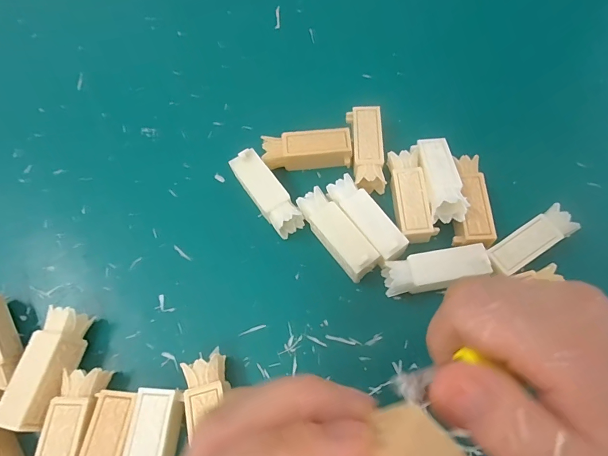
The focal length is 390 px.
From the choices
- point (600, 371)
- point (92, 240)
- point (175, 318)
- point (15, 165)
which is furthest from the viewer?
point (15, 165)

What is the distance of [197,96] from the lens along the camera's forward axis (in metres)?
0.31

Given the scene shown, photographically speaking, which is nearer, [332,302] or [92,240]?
[332,302]

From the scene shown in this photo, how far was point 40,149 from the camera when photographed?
1.001 ft

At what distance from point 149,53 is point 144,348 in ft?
0.79

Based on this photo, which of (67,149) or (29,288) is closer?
(29,288)

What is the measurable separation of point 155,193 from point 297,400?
0.703ft

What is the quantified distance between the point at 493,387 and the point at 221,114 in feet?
0.87

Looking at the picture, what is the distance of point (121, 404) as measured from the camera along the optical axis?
209 millimetres

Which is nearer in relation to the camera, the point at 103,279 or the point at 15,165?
the point at 103,279

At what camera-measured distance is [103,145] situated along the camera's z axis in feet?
0.99

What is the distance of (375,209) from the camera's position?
0.24m

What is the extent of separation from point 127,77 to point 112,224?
0.434 ft

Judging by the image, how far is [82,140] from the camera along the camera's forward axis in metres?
0.30

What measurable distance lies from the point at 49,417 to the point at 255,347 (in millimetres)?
105

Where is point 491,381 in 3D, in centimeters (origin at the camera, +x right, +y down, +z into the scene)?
(5.4, 4.4, 10.8)

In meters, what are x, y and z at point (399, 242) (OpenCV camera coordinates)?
(0.057, 0.009, 0.229)

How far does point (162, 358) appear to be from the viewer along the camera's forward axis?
0.23m

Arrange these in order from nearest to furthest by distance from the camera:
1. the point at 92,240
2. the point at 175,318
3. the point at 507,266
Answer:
1. the point at 507,266
2. the point at 175,318
3. the point at 92,240

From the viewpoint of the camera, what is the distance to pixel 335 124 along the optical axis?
0.29m

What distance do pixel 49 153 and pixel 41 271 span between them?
0.09 metres

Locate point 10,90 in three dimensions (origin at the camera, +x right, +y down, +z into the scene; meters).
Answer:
(-0.230, -0.108, 0.330)

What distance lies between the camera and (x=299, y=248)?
256mm
